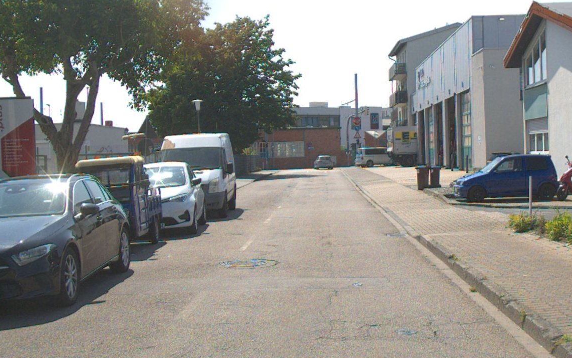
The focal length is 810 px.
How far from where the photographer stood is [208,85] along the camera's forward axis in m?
68.2

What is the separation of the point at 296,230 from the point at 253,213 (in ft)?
20.7

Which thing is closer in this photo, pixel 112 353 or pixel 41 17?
pixel 112 353

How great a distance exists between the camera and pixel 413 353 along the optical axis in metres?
6.41

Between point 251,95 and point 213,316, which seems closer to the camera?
point 213,316

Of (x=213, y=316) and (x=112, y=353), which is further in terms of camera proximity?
(x=213, y=316)

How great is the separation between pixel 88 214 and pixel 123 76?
2156 cm

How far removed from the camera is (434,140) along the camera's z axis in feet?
207

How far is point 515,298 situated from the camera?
26.6 feet

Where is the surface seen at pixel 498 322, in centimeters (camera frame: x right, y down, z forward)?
(202, 130, 761)

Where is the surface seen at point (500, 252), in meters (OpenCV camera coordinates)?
(3.25, 1.07, 12.11)

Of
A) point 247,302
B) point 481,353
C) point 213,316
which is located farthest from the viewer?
point 247,302

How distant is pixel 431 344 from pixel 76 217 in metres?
4.92

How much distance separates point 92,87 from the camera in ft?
97.2

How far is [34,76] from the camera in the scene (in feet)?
109

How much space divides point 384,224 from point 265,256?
689 centimetres

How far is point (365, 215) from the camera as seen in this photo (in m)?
22.6

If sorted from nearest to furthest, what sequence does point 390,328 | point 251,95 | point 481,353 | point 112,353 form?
point 481,353, point 112,353, point 390,328, point 251,95

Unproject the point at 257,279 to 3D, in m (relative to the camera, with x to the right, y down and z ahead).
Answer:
(-0.37, 1.25, 10.65)

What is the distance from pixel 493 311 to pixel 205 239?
938cm

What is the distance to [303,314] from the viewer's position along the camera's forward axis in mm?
8055

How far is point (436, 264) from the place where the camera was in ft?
39.2

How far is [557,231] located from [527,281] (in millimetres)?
4668
